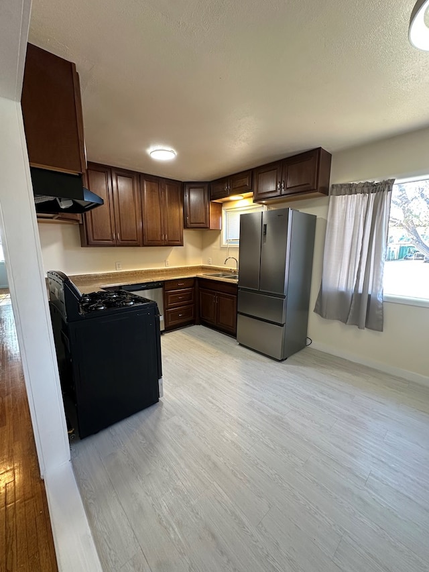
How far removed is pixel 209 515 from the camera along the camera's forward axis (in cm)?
120

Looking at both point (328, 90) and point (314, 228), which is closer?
point (328, 90)

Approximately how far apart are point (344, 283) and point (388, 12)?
2.25m

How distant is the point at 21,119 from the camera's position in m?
1.10

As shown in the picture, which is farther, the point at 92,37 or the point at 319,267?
the point at 319,267

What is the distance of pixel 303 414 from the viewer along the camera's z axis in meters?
1.95

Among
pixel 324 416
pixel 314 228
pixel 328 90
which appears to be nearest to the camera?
pixel 328 90

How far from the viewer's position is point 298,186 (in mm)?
2738

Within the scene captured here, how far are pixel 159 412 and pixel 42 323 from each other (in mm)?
1215

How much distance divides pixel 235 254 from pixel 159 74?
9.40ft

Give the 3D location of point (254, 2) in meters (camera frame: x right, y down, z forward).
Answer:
(0.18, -1.25, 1.02)

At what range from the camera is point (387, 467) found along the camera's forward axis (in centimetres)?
149

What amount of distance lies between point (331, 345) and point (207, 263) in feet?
8.64

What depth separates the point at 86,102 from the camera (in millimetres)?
1722

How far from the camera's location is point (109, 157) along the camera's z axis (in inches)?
112

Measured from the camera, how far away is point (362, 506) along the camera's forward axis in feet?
4.13

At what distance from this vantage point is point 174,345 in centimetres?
327

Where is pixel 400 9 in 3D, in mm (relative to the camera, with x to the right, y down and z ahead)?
(836, -1244, 1039)

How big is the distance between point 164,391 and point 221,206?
3.19 metres

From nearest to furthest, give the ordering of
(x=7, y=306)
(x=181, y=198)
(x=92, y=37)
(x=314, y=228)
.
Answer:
1. (x=92, y=37)
2. (x=314, y=228)
3. (x=181, y=198)
4. (x=7, y=306)

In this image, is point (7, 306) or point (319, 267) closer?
point (319, 267)

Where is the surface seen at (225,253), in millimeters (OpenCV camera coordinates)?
(204, -606, 4262)

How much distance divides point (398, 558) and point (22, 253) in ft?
7.51
